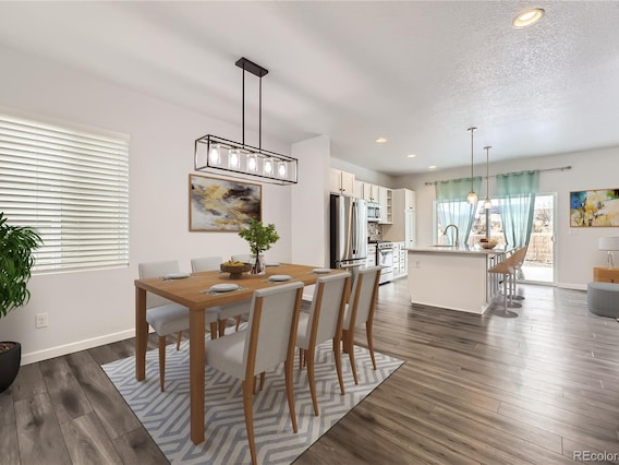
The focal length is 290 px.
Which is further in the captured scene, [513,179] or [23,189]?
[513,179]

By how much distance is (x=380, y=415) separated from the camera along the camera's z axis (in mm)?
1857

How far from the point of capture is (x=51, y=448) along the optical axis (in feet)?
4.87

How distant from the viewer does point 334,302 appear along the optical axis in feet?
6.77

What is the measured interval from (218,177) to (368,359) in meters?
2.89

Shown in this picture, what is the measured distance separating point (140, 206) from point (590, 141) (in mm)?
7047

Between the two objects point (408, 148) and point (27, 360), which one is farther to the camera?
point (408, 148)

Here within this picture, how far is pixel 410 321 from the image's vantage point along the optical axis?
3.73 m

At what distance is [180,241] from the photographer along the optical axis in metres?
3.48

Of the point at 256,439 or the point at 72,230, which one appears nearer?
the point at 256,439

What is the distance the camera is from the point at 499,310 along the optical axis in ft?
14.0

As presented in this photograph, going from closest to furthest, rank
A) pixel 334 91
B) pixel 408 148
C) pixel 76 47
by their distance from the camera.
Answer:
pixel 76 47
pixel 334 91
pixel 408 148

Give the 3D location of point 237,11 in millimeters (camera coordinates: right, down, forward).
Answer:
(-500, -1512, 1933)

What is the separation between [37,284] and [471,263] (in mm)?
4991

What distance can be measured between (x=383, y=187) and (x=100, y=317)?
6.34 meters

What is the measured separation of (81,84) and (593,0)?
413 cm

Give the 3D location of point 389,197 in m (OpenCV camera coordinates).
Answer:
(2.02, -0.90, 7.38)

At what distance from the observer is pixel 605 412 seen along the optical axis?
193 cm

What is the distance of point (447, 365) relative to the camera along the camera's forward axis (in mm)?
2546

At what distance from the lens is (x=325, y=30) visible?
214 centimetres

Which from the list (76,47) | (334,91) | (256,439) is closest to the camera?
(256,439)

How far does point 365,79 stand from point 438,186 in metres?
5.11

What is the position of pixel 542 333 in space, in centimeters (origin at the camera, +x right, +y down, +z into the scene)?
(261, 114, 336)
